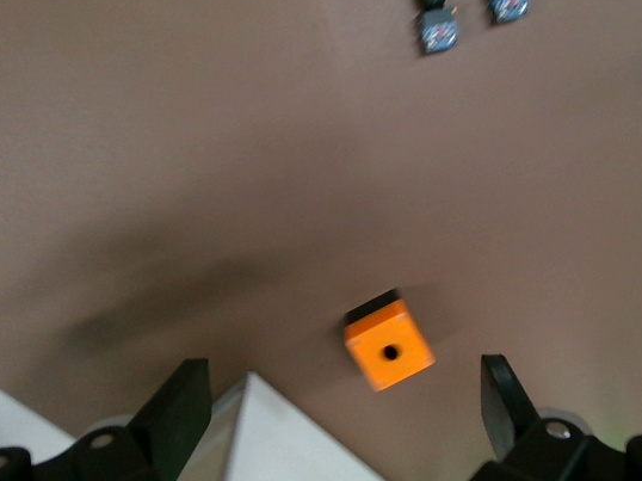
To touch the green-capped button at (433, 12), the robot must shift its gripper 7.3 centimetres to the right, 21.1 centimetres up and 33.4 centimetres forward.
